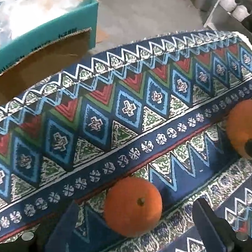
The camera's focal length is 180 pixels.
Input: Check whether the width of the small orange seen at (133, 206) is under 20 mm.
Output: no
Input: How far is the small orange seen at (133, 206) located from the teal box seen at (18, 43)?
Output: roughly 285 mm
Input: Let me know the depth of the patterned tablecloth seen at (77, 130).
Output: roughly 151 mm
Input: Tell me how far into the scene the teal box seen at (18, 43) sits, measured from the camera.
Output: roughly 196 mm
